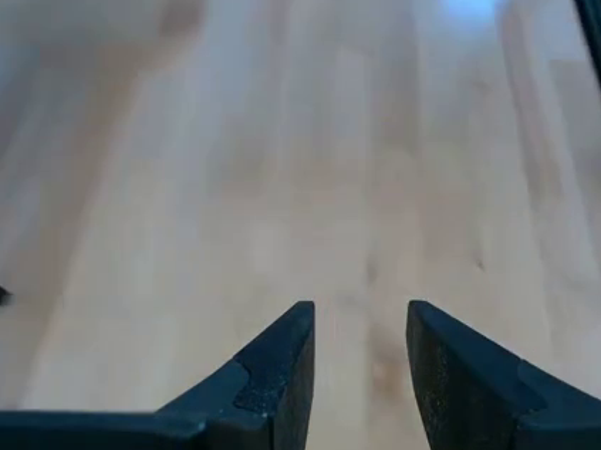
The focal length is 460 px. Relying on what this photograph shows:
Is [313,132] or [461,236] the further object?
[313,132]

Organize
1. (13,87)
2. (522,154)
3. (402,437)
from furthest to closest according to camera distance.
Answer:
(13,87) > (522,154) > (402,437)

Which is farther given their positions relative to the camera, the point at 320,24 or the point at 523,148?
the point at 320,24

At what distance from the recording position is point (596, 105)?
45.0cm

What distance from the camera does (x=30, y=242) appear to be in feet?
1.23

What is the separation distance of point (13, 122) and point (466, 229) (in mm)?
422

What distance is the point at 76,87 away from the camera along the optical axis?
459mm

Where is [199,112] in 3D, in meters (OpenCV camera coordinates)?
(-0.095, -0.106, 0.443)

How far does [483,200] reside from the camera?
1.294 feet

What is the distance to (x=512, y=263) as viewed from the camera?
0.36 meters

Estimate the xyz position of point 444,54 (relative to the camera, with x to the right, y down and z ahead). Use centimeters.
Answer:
(15.2, -18.0, 48.4)

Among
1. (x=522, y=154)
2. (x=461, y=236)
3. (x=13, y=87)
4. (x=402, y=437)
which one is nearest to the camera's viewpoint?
(x=402, y=437)

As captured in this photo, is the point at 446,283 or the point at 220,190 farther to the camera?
the point at 220,190

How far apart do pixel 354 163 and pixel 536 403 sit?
364mm

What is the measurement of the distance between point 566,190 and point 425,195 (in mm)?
128

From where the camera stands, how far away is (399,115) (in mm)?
442

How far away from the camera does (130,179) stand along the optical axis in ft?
1.33

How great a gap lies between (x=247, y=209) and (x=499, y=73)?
0.983 feet

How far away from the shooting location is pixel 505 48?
0.49 metres

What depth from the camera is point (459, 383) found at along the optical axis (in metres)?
0.07

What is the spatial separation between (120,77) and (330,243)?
10.86 inches

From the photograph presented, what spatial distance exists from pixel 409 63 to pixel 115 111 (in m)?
0.30

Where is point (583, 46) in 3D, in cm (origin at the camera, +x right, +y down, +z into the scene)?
(30.9, -19.6, 49.3)
